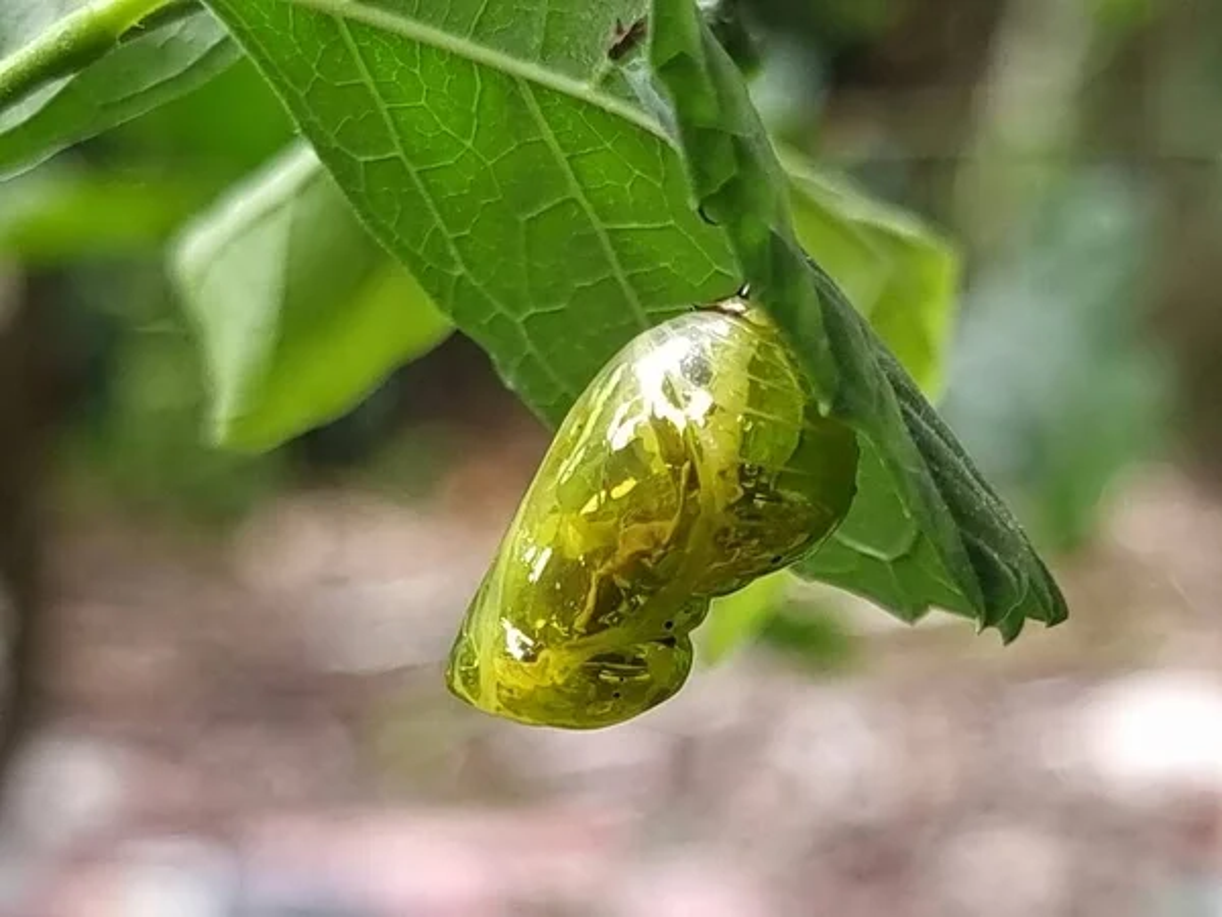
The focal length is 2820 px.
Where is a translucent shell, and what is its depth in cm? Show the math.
Pixel: (650, 522)
Edges: (495, 714), (789, 355)
Apparent size = √((789 - 495)² + (714 - 355)²) = 464 px
Physical size ≈ 1.8 cm
Depth = focal length · physical size / apparent size = 2820 · 1.8 / 464 = 10.9 cm
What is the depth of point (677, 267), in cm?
11.6
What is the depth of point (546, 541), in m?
0.109
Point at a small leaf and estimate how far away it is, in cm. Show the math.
Pixel: (296, 304)
Edges: (280, 157), (310, 426)
Apparent size = √((310 - 280)² + (426 - 157)²) = 271 px
Physical size ≈ 1.4 cm
Depth = focal length · physical size / apparent size = 2820 · 1.4 / 271 = 14.6 cm
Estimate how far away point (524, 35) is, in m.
0.111
